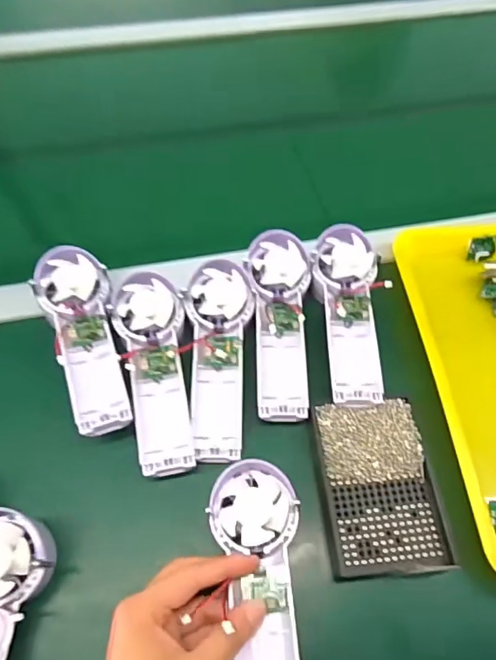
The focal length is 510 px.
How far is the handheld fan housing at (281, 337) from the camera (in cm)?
46.0
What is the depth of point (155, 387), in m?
0.42
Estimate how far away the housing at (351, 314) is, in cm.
46.3
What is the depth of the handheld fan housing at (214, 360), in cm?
44.4
